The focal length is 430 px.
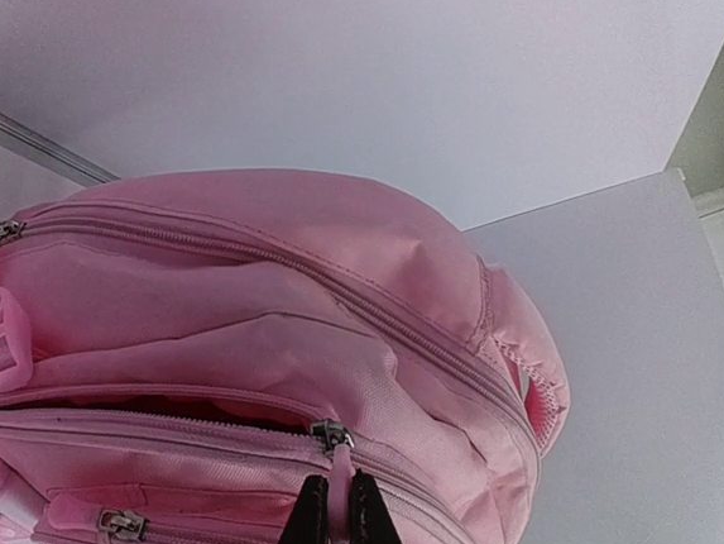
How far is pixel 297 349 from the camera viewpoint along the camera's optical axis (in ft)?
0.42

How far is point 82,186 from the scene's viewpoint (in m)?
0.43

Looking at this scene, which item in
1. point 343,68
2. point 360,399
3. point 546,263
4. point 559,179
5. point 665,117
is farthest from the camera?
point 546,263

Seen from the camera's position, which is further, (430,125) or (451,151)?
(451,151)

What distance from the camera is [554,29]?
42.8 cm

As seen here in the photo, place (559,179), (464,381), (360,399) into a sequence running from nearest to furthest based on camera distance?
(360,399) < (464,381) < (559,179)

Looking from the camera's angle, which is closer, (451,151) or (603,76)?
(603,76)

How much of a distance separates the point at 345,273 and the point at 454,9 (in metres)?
0.37

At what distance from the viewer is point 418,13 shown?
0.39 m

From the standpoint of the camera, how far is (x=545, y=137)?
66.0cm

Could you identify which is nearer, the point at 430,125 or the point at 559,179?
the point at 430,125

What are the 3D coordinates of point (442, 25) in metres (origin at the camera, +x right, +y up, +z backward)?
(0.090, 0.264, -0.408)

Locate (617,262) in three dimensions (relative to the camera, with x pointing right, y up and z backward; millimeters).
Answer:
(576, 20, -856)

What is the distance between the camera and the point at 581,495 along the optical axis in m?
0.77

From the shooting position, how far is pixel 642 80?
0.54 metres

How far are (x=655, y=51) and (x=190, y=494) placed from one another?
0.72m

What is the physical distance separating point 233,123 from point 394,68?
8.03 inches

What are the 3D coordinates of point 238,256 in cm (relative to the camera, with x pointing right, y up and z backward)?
(-4.4, 0.6, -15.0)

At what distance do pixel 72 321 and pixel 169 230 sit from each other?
5.2cm

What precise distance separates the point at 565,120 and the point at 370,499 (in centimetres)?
70.2

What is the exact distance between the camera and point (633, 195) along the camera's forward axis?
872 millimetres

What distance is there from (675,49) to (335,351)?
68.4cm

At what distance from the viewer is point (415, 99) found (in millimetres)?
521
